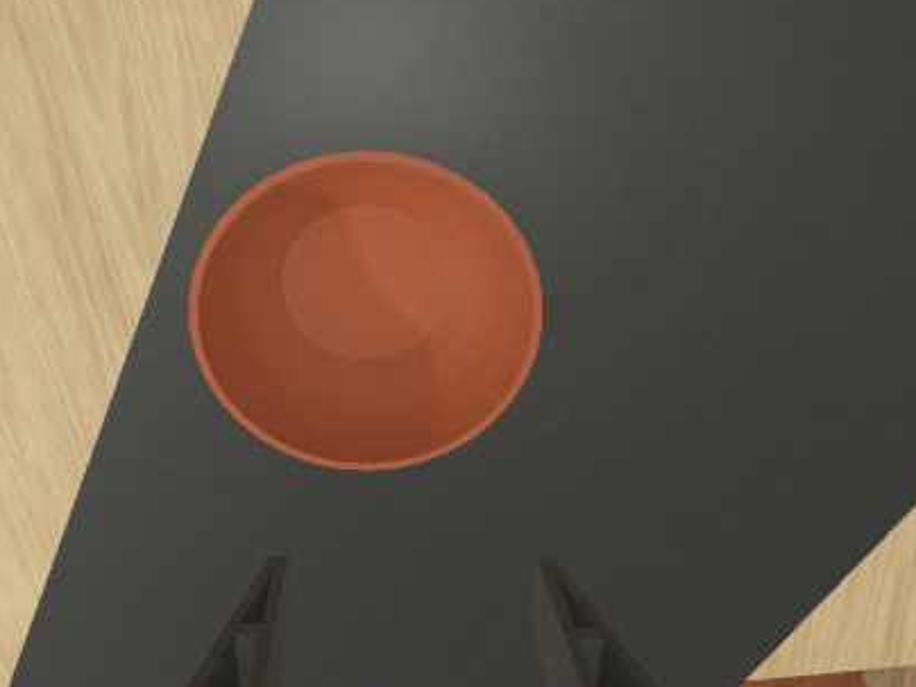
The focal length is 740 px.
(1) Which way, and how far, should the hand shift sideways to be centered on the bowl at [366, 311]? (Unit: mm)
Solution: Left by 10mm.
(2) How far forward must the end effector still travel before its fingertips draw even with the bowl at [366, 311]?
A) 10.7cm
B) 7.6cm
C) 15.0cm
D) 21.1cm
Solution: C
